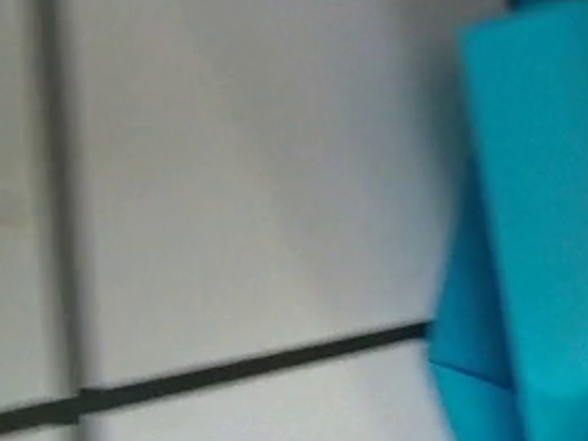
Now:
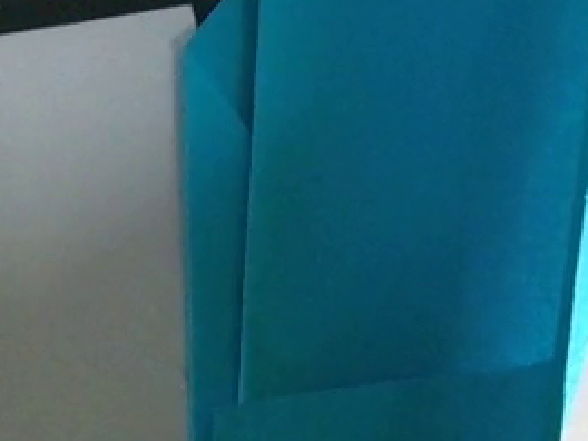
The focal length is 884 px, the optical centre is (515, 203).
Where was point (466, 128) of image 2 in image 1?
out of view
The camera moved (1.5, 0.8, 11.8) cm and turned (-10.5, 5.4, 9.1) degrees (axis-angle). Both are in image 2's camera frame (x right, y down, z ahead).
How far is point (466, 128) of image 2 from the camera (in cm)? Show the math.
In image 1: out of view, so can't triangulate
Estimated depth ≈ 9.8 cm
